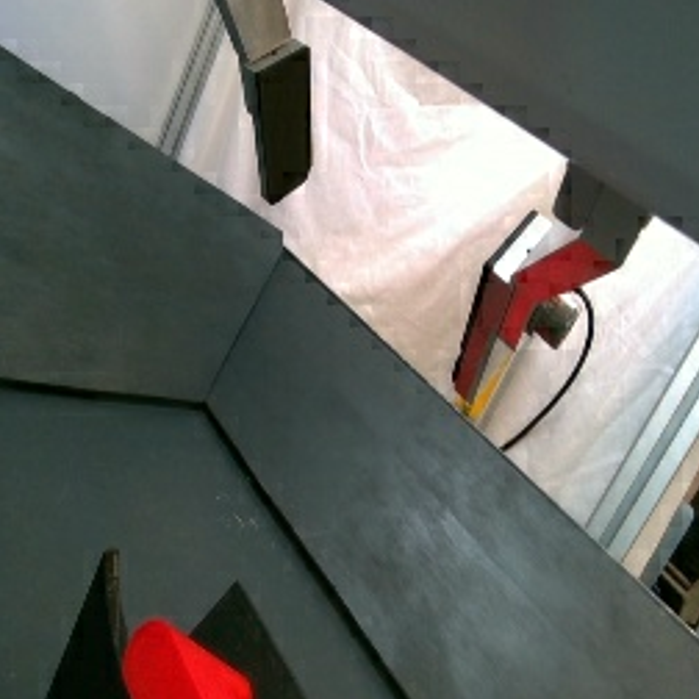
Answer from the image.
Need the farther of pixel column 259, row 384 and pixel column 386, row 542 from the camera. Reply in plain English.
Pixel column 259, row 384 is deeper.

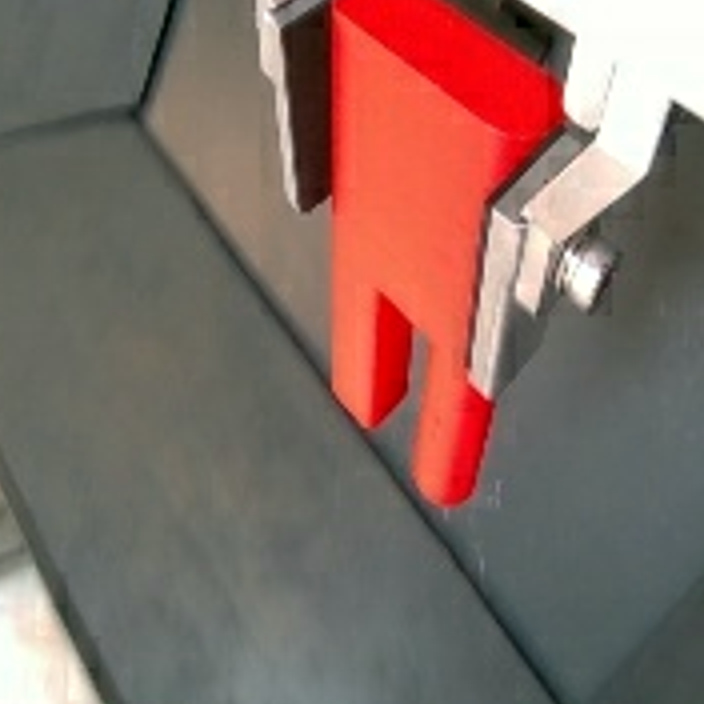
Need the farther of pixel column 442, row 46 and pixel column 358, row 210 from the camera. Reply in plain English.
Pixel column 358, row 210 is deeper.

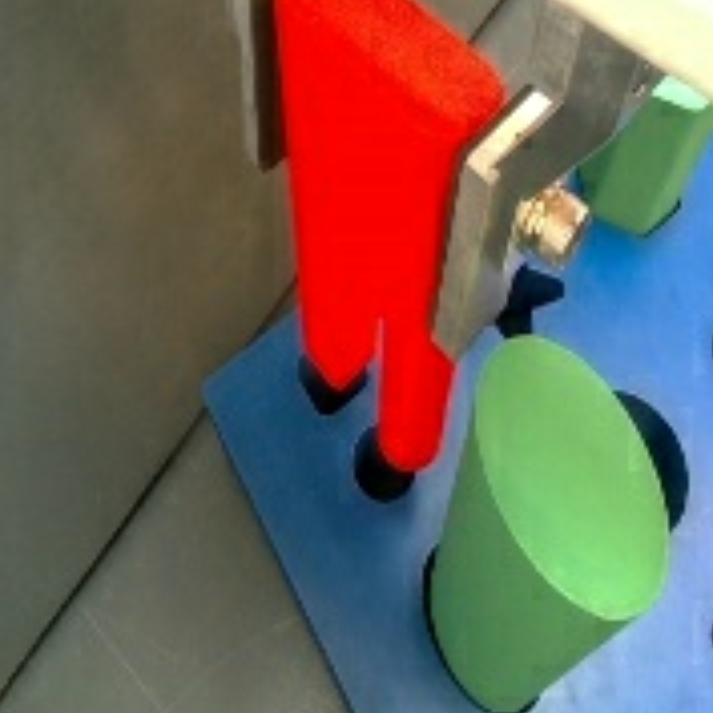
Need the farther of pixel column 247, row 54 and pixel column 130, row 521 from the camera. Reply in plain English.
Pixel column 130, row 521 is deeper.

